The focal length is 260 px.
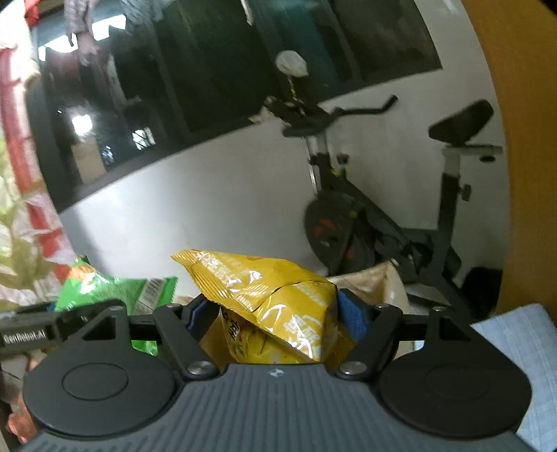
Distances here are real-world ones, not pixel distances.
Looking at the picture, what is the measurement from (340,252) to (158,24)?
1.676 m

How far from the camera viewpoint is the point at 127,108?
1.079 m

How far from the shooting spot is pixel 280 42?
4.579 ft

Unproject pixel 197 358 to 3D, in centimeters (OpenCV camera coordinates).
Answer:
(-2.1, 3.4, 6.0)

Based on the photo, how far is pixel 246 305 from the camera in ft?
0.355

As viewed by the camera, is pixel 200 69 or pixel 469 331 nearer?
pixel 469 331

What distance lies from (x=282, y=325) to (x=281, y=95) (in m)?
1.649

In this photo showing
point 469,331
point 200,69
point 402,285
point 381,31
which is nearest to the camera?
point 469,331

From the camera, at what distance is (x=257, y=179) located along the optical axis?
1353mm

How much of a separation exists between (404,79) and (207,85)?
3.385 feet

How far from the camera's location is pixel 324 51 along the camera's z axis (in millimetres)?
1235

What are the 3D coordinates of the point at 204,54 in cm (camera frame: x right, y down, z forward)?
(-42.5, -103.9, 124.2)

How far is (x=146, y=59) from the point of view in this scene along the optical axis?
1073 mm

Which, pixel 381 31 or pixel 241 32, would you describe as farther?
pixel 241 32

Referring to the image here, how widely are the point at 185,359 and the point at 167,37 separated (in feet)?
5.514

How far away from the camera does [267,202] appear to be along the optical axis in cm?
139.1

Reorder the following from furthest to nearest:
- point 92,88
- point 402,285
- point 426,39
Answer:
1. point 92,88
2. point 426,39
3. point 402,285

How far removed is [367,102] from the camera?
1.031 meters

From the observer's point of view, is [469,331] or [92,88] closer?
[469,331]

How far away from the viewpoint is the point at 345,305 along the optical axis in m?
0.112

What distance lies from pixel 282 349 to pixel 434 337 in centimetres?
6.1

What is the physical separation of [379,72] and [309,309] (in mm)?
1272

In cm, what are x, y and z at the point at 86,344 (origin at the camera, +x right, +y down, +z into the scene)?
(-5.5, 3.3, 5.5)
